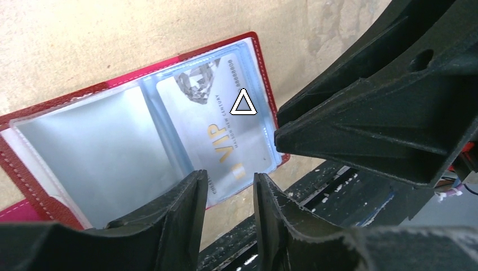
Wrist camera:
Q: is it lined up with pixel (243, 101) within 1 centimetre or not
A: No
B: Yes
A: A
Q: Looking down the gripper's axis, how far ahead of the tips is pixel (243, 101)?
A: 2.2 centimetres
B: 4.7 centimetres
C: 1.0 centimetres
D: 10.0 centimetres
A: B
